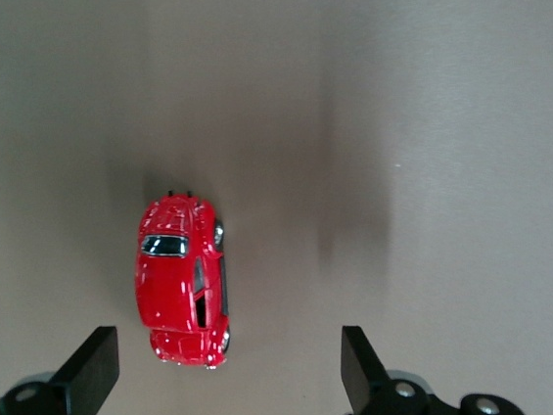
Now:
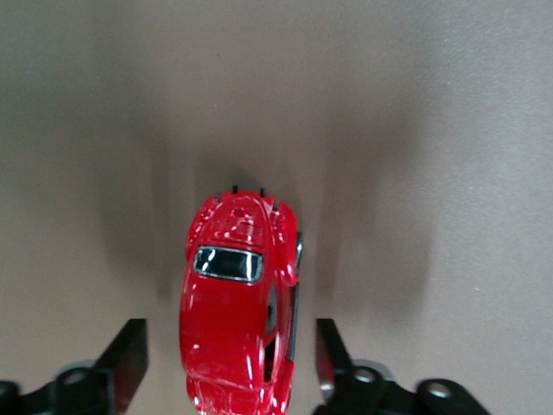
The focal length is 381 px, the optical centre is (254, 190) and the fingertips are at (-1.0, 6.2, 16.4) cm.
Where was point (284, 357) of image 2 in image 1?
[218, 309]
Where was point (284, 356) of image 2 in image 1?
[217, 308]
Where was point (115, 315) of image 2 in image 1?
[95, 293]
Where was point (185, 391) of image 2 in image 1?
[150, 343]
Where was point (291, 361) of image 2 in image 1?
[224, 314]
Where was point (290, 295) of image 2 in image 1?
[216, 264]
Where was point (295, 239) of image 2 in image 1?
[213, 225]
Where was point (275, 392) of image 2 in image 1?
[213, 334]
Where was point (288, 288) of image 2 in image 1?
[213, 259]
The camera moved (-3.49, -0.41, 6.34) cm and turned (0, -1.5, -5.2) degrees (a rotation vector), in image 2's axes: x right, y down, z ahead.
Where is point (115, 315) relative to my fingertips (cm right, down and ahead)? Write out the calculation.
In image 1: (95, 293)
Lens distortion: small
Without the rotation = (95, 293) rotated by (0, 1.5, 5.2) degrees = (98, 278)
Parallax in y = 278 − 315 = -37 px
Pixels from centre = 278 − 190 = 88 px
Depth = (focal length × move down − pixels from centre × move ahead) ÷ parallax = (381 × (-0.41) − 88 × 6.34) ÷ (-37) = (-156.21 − 557.92) ÷ (-37) = -714.13 ÷ (-37) = 19.3 cm
Right of the camera = (x − centre x) × depth ÷ focal length = (115 − 254) × 19.3 ÷ 381 = -7.0 cm
Down from the camera = (y − centre y) × depth ÷ focal length = (315 − 190) × 19.3 ÷ 381 = 6.3 cm
From the fingertips = (right, down, depth) − fingertips = (-7.0, 6.3, 19.3) − (-1.0, 6.2, 16.4) = (-6.0, 0.1, 2.9) cm
Between the fingers? no
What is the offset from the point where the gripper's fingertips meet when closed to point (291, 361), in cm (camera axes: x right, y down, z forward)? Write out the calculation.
In image 1: (224, 314)
Lens distortion: small
Without the rotation = (224, 314) rotated by (0, 1.5, 5.2) degrees = (223, 311)
Parallax in x = 223 − 291 = -68 px
Pixels from centre = 223 − 254 = -31 px
Depth = (focal length × move right − pixels from centre × move ahead) ÷ parallax = (381 × (-3.49) − (-31) × 6.34) ÷ (-68) = (-1329.69 − (-196.54)) ÷ (-68) = -1133.15 ÷ (-68) = 16.7 cm
Right of the camera = (x − centre x) × depth ÷ focal length = (291 − 254) × 16.7 ÷ 381 = 1.6 cm
Down from the camera = (y − centre y) × depth ÷ focal length = (361 − 190) × 16.7 ÷ 381 = 7.5 cm
From the fingertips = (right, down, depth) − fingertips = (1.6, 7.5, 16.7) − (-1.0, 6.2, 16.4) = (2.6, 1.3, 0.3) cm
Between the fingers? maybe
